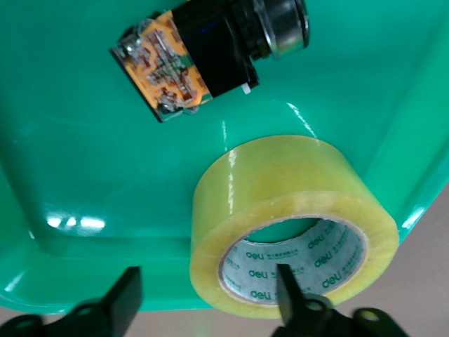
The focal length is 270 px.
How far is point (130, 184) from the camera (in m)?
0.16
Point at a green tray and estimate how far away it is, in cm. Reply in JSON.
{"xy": [99, 179], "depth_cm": 15.6}
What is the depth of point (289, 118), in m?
0.14
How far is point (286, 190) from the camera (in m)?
0.12
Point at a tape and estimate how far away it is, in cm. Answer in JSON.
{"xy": [290, 184], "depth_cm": 12.2}
